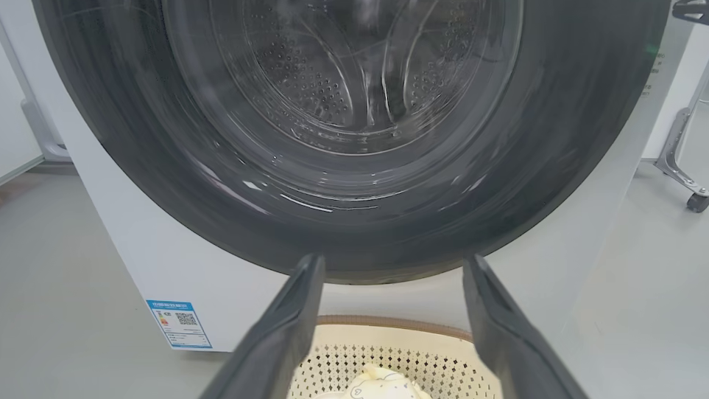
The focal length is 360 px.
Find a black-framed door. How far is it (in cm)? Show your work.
Pixel: (569, 139)
Edge pixels: (84, 119), (627, 119)
Span in pixels = 627 − 84 = 543 px
Real span ≈ 45.5 cm
Distance from the camera = focal length × real span / span in pixels = 360 × 45.5 / 543 = 30.2 cm
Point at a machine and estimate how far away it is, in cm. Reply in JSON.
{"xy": [127, 249], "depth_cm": 43.2}
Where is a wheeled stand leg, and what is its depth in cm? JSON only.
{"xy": [682, 177], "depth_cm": 98.7}
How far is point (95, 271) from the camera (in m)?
0.73
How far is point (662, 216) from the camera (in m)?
0.93
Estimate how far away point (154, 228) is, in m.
0.41
